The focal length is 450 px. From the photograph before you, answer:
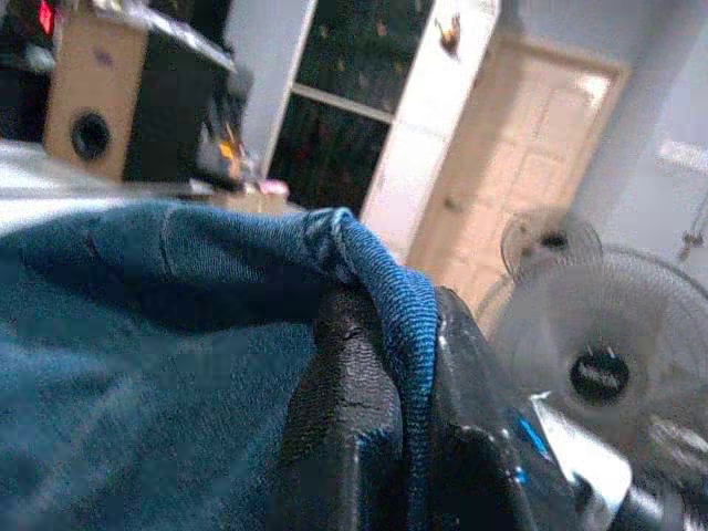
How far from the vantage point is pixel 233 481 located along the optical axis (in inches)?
3.27

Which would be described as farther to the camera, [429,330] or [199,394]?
[199,394]

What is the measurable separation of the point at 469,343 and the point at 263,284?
0.175 feet

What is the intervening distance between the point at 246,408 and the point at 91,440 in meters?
0.034

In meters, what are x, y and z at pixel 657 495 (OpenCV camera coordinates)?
(0.149, 0.114, 0.221)

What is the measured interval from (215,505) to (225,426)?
1.5 centimetres

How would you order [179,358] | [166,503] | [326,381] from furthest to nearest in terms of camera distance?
[179,358]
[166,503]
[326,381]

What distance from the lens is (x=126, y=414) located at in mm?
98

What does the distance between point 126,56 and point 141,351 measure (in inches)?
39.20

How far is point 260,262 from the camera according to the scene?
0.101 m

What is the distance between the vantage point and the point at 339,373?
6.2 cm

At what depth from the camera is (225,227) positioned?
0.108m

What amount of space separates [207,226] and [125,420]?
0.047m

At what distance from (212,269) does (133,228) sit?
1.13 inches

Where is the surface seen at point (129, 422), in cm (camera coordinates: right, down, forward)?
(-4.9, 3.4, 9.6)

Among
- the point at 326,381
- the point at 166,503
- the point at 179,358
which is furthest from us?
the point at 179,358

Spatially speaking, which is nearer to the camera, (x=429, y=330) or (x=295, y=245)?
(x=429, y=330)

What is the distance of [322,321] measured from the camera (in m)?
0.072

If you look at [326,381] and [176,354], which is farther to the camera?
[176,354]

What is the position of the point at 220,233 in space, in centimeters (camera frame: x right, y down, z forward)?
(-3.3, -0.8, 10.8)

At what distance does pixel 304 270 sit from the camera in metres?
0.093

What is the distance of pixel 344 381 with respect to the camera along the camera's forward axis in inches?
2.41

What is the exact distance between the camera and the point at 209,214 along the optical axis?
0.371ft
